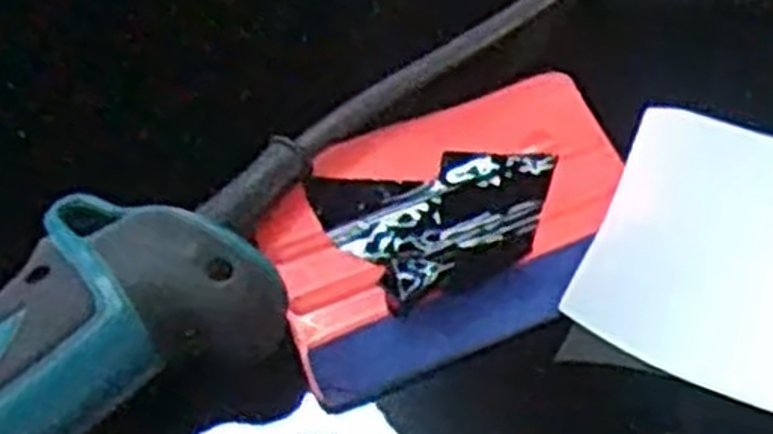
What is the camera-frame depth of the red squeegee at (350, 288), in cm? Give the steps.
Edges: (288, 312), (622, 161)
Actual size across the line of sight ≈ 9.8 cm
Size in pixels = √((622 - 288)² + (312 - 161)²) = 367 px
Focal length ≈ 1090 px
Distance = focal length × actual size / size in pixels = 1090 × 9.8 / 367 = 29.1 cm
